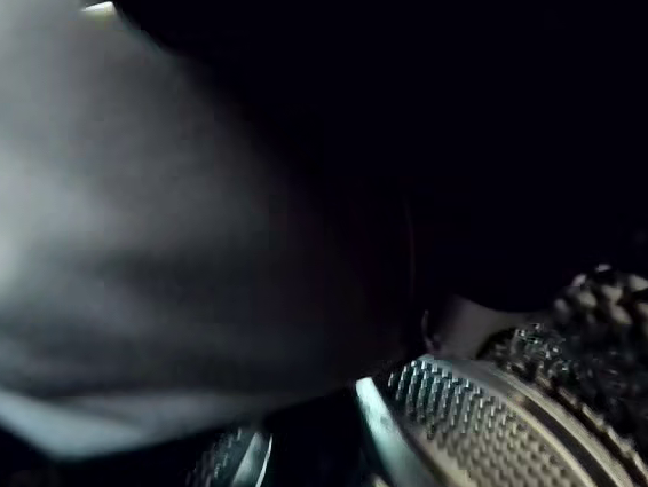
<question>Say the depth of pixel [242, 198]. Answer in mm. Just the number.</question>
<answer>72</answer>
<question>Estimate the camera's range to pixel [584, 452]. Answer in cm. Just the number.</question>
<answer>8.1</answer>
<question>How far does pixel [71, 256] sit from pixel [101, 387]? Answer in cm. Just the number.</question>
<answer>3.3</answer>
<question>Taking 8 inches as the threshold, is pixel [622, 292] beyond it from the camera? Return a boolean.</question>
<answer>false</answer>
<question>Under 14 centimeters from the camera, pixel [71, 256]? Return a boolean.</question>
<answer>true</answer>
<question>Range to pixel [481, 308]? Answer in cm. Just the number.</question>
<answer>8.2</answer>
